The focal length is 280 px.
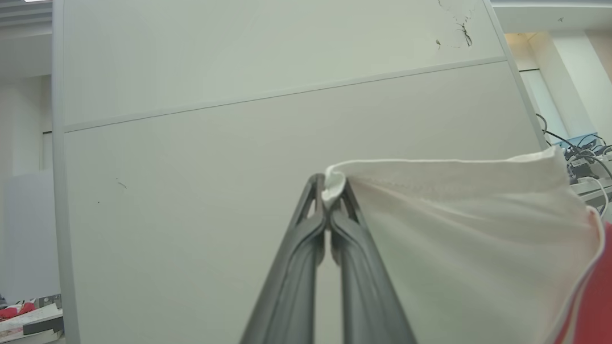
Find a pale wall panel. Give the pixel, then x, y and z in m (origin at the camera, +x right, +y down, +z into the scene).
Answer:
(236, 110), at (-0.176, -0.158, 0.706)

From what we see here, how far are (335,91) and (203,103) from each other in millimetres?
344

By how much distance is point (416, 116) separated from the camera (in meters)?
0.744

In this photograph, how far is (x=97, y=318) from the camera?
57.1 cm

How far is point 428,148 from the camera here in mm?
725

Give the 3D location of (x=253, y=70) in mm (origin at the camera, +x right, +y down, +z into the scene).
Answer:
(-137, -271, 734)

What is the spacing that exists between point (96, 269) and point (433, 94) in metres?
0.926

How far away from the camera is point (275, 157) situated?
685 millimetres

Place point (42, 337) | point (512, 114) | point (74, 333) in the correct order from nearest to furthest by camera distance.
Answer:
point (74, 333), point (42, 337), point (512, 114)

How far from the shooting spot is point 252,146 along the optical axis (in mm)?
687

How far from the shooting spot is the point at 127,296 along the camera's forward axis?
1.923 feet

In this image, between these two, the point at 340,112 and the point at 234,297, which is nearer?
the point at 234,297

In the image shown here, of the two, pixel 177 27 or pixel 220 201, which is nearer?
pixel 220 201

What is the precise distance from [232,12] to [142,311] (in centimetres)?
77.5

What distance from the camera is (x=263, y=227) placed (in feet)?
2.112

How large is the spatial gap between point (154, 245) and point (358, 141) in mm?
531

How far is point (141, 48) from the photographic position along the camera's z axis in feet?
2.373

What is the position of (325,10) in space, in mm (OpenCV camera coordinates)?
(56, -476, 797)
